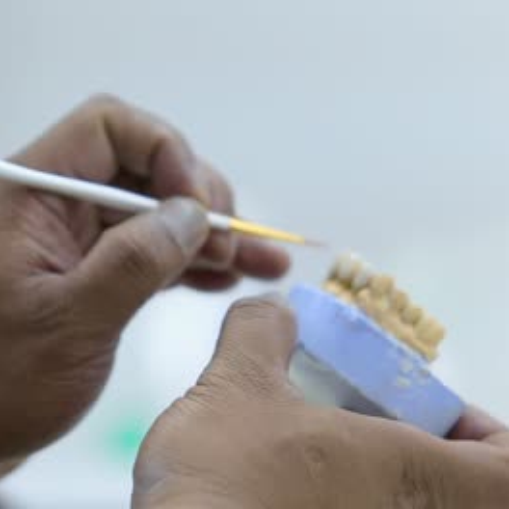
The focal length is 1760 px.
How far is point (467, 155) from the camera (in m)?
0.902
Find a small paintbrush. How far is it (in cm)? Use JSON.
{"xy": [87, 189], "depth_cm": 66.7}
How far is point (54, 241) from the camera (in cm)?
70.0
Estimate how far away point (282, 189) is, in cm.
92.9
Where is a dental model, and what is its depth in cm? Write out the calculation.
Location: (371, 349)
Edge pixels: (307, 286), (450, 428)
Apparent span = √((450 - 307)² + (428 - 286)²) = 202 px
Physical span ≈ 6.7 cm
Depth = focal length × physical span / apparent span = 1760 × 6.7 / 202 = 58.4 cm
